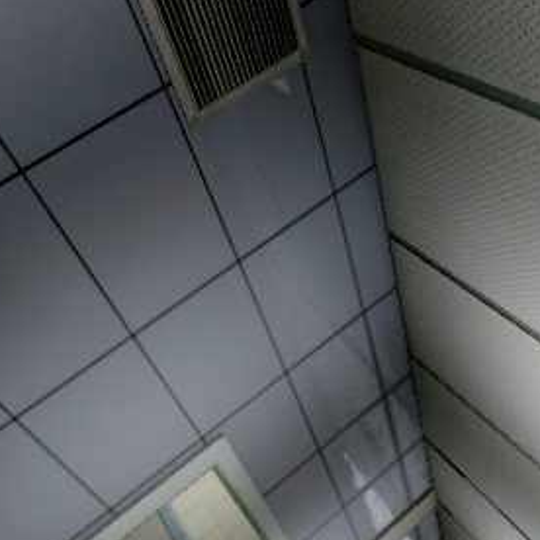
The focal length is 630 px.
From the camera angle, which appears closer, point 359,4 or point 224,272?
point 359,4

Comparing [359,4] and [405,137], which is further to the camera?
[405,137]

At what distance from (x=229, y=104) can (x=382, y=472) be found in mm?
3086

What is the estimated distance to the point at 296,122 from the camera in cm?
223

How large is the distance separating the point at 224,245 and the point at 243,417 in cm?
104

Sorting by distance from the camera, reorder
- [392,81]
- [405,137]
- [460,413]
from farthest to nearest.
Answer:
[460,413]
[405,137]
[392,81]

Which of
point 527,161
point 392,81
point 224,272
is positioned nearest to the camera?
point 527,161

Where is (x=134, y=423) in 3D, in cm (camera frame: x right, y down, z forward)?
(-56, 61, 261)

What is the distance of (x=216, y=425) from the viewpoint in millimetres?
2943

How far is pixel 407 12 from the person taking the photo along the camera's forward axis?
1823 millimetres

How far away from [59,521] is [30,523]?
0.44 ft

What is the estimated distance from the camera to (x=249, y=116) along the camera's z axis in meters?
2.10

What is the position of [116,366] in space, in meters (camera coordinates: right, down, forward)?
(-0.58, 0.35, 2.37)

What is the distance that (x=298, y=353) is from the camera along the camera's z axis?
302cm

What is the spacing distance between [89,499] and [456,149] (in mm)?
2034

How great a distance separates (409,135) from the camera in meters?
2.23

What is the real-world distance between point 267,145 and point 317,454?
2.09m

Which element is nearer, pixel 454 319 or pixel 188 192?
pixel 188 192

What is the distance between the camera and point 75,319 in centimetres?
214

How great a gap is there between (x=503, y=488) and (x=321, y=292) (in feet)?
5.61

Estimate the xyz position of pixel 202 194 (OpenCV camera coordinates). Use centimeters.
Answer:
(-24, -27, 216)

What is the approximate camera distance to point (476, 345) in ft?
9.27

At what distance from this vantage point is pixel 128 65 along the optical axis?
1.75m
